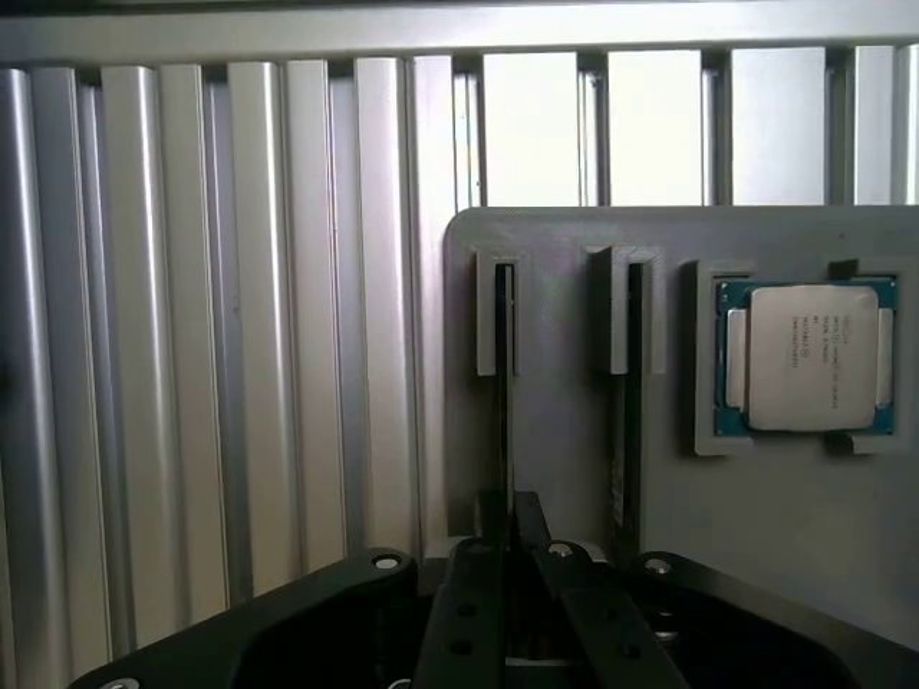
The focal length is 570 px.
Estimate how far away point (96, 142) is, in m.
0.183
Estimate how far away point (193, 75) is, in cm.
18.0
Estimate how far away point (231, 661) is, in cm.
7.5
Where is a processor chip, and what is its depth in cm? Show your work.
Pixel: (812, 336)
Opposite edges: (811, 431), (814, 285)
Apparent size = √((814 - 811)² + (431 - 285)²) = 146 px
True size ≈ 4.2 cm
Depth = focal length · true size / apparent size = 570 · 4.2 / 146 = 16.4 cm
